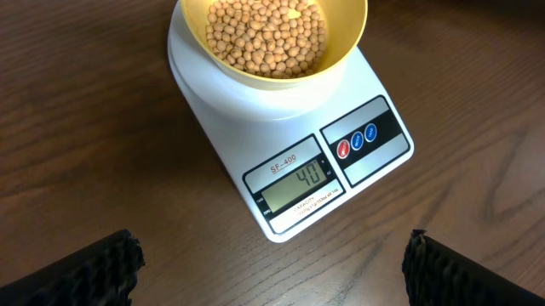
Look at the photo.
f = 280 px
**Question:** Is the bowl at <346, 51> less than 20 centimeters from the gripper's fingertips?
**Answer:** yep

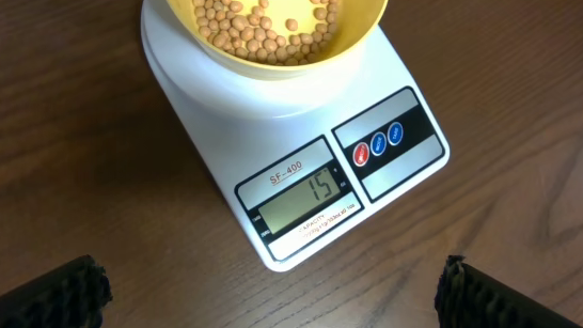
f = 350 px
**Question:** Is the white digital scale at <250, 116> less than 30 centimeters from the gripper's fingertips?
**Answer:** yep

